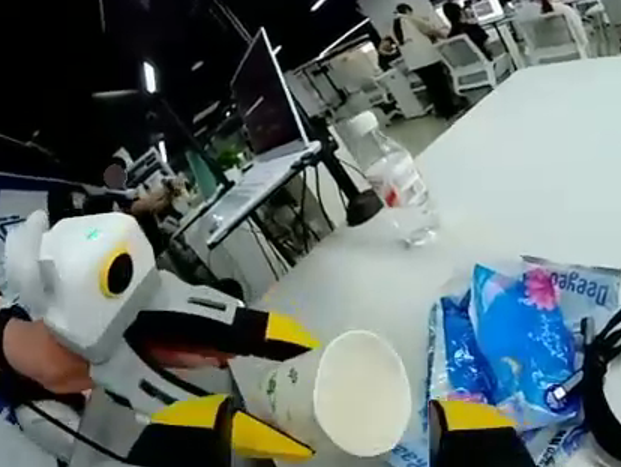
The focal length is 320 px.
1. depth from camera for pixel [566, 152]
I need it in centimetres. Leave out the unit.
34
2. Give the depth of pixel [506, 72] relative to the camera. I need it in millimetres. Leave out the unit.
2290
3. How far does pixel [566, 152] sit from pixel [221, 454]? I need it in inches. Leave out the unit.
20
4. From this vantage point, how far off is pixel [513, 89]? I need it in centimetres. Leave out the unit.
67
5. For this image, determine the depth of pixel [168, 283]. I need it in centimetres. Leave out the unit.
20
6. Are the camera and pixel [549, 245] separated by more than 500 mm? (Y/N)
N.
